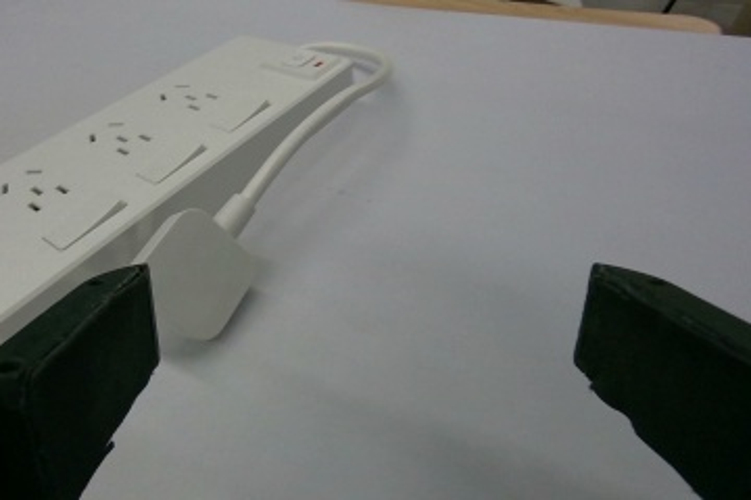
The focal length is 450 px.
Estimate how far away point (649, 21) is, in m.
0.364
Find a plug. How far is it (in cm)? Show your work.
Pixel: (201, 265)
Edge pixels: (149, 242), (231, 316)
Apparent size = √((231 - 149)² + (316 - 242)²) = 110 px
Physical size ≈ 3.7 cm
Distance = focal length · physical size / apparent size = 450 · 3.7 / 110 = 15.1 cm
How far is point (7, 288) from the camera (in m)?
0.151
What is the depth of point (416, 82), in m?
0.280
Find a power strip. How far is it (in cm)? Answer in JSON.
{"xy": [53, 219], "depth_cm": 17.3}
